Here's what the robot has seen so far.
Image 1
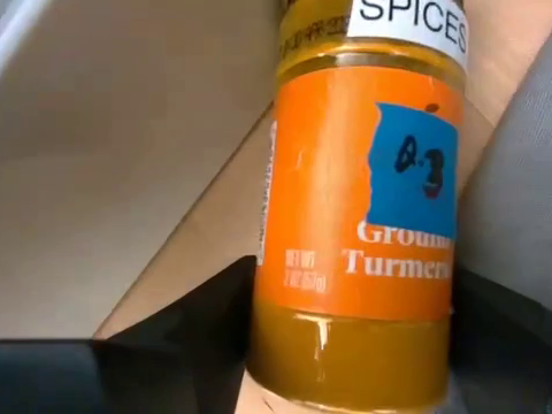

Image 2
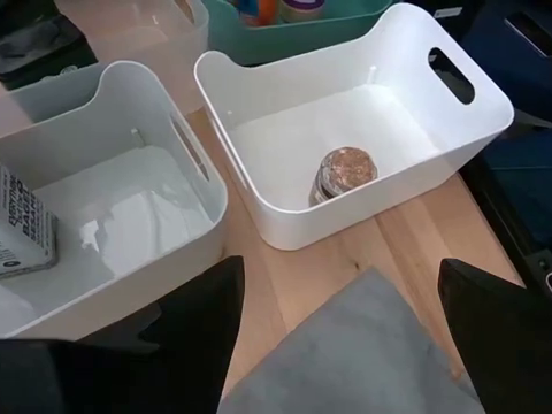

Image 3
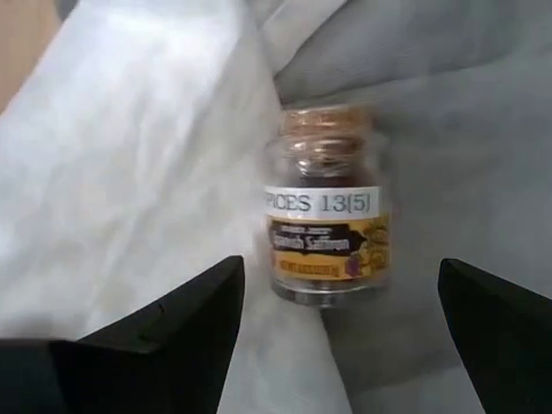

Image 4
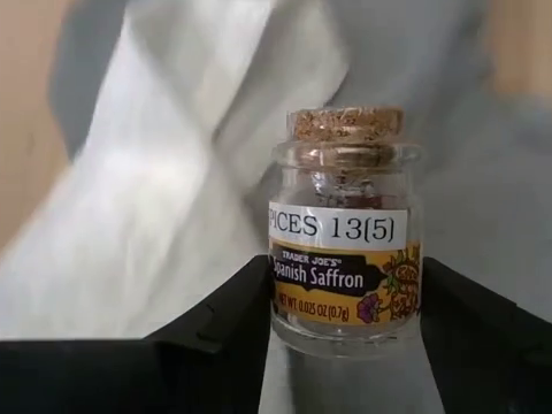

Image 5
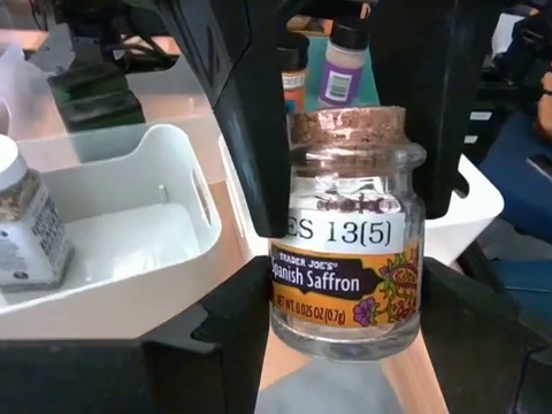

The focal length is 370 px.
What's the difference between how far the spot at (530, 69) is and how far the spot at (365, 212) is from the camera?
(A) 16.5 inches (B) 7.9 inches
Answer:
A
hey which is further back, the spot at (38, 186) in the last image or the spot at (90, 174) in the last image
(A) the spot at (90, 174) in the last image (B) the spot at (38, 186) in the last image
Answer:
A
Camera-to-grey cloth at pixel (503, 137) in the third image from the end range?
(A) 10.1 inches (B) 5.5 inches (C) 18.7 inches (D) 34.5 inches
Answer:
B
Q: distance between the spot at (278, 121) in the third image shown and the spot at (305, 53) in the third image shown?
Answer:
1.0 inches
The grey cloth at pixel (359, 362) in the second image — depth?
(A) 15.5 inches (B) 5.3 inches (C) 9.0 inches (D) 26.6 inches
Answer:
C
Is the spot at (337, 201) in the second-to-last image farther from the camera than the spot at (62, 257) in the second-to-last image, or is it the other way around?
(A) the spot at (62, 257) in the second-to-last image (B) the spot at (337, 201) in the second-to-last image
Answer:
A
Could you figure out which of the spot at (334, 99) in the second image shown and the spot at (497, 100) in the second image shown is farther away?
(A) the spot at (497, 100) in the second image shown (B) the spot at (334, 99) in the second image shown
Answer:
B
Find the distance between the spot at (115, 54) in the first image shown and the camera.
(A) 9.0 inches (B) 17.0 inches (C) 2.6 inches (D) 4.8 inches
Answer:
C
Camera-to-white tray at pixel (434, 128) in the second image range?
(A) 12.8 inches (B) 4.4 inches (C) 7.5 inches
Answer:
A
